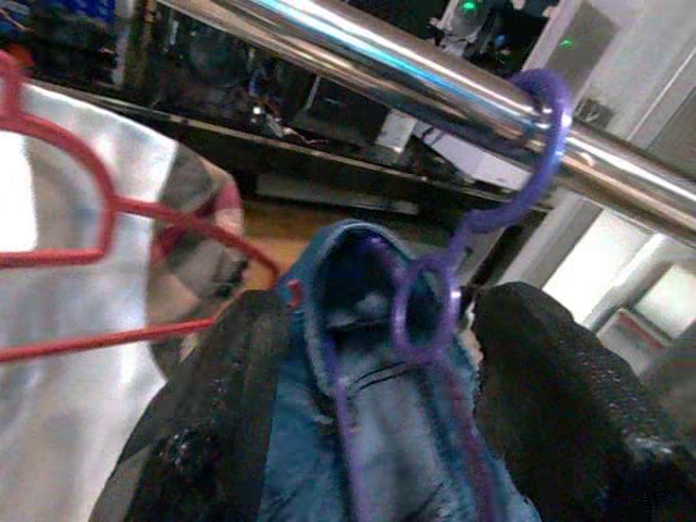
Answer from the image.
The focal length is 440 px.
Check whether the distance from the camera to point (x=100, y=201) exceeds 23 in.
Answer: No
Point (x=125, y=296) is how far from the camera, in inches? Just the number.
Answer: 11.9
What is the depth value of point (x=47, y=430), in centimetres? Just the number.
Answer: 31.5
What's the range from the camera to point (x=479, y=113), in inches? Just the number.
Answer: 5.2
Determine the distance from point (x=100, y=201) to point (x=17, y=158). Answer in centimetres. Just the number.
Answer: 4.6
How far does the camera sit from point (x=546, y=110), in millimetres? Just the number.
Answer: 130
